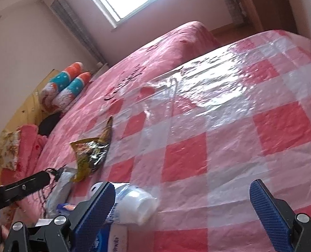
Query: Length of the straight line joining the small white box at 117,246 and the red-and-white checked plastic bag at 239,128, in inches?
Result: approx. 7.0 inches
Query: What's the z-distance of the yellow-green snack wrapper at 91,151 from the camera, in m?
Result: approx. 0.328 metres
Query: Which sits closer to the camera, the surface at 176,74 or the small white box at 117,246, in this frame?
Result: the small white box at 117,246
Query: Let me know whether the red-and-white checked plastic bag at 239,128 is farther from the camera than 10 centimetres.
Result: yes
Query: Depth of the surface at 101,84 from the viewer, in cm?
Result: approx. 154.1 centimetres
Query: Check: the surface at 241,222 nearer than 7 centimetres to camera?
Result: no
